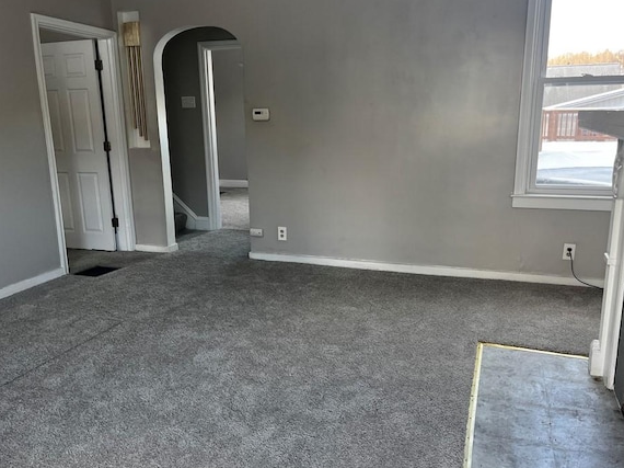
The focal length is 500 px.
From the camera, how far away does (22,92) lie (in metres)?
3.71

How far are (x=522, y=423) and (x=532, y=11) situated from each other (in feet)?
9.01

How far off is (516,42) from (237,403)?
3.01 m

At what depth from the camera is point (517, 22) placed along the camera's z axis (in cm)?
349

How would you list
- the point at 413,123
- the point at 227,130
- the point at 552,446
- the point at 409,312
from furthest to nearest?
1. the point at 227,130
2. the point at 413,123
3. the point at 409,312
4. the point at 552,446

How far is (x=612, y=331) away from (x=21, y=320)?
3341 millimetres

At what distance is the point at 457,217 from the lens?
3899 millimetres

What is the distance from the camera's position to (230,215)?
21.6 feet

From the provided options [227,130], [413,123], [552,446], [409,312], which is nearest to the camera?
[552,446]

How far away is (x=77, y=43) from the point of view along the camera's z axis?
4532 millimetres

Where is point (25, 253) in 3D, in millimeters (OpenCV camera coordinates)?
(-2166, 149, 3812)

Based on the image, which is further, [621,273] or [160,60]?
[160,60]

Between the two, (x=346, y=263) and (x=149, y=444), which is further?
(x=346, y=263)

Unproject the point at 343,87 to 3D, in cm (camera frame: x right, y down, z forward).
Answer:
(24, -115, 395)

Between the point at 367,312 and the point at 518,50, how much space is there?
210cm

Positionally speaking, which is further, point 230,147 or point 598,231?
point 230,147

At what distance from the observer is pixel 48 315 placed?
10.8ft

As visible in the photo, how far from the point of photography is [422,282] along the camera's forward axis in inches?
152

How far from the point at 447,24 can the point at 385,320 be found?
2162 millimetres

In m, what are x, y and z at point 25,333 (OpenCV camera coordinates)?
(-1.70, 0.59, 3.00)

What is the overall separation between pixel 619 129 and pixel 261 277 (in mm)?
2793

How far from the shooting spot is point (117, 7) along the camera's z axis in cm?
446

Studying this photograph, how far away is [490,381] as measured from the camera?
2.39m
